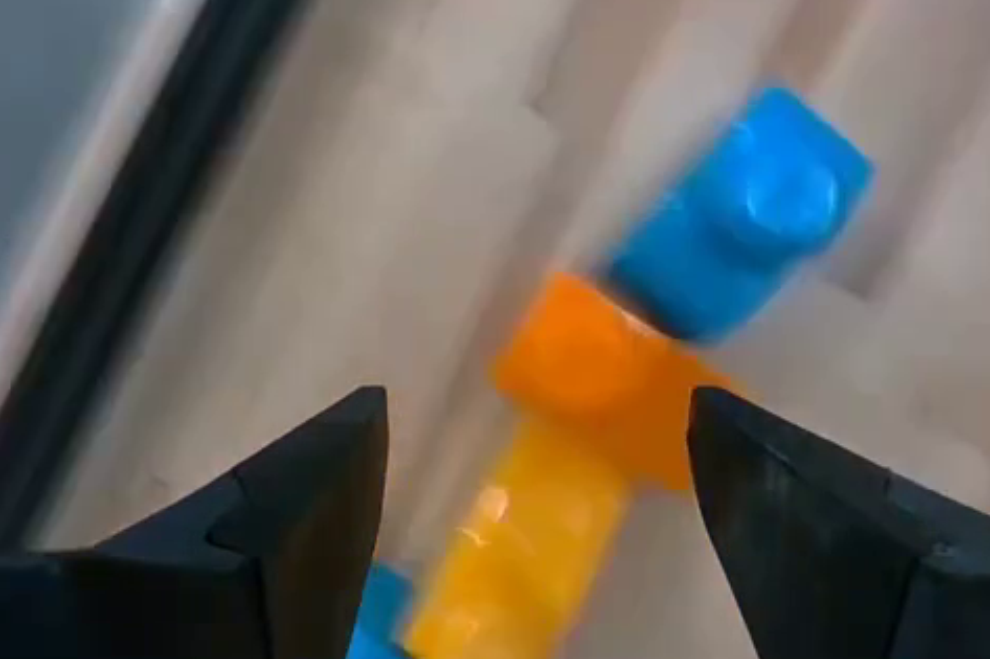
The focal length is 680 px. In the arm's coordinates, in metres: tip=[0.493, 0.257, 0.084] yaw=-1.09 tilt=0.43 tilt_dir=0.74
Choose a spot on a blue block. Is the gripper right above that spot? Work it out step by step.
Blue block: pixel (752, 214)
Spot straight below the gripper: (552, 399)
Gap right in the picture ~ 0.042 m
Gap up in the picture ~ 0.040 m
Picture right, in the arm's axes = (cos(yaw), sin(yaw)) = (cos(-1.09), sin(-1.09)) = (0.462, -0.887)
Picture up, in the arm's axes = (-sin(yaw), cos(yaw)) = (0.887, 0.462)
Move = gap right * picture right + gap up * picture up = 0.042 * (0.462, -0.887) + 0.040 * (0.887, 0.462) = (0.055, -0.019) m
New position = tip + move = (0.493, 0.257) + (0.055, -0.019) = (0.548, 0.238) m
Length of the move = sqrt(0.055**2 + (-0.019)**2) = 0.058 m
Lined up (within 0.02 m)? 0.058 >= 0.02, so no
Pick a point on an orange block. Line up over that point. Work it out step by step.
Orange block: pixel (593, 371)
Spot straight below the gripper: (552, 399)
Gap right in the picture ~ 0.009 m
Gap up in the picture ~ 0.007 m
Picture right, in the arm's axes = (cos(yaw), sin(yaw)) = (cos(-1.09), sin(-1.09)) = (0.462, -0.887)
Picture up, in the arm's axes = (-sin(yaw), cos(yaw)) = (0.887, 0.462)
Move = gap right * picture right + gap up * picture up = 0.009 * (0.462, -0.887) + 0.007 * (0.887, 0.462) = (0.010, -0.005) m
New position = tip + move = (0.493, 0.257) + (0.010, -0.005) = (0.503, 0.252) m
Length of the move = sqrt(0.010**2 + (-0.005)**2) = 0.011 m
Lined up to begin with (within 0.02 m)? 0.011 < 0.02, so yes
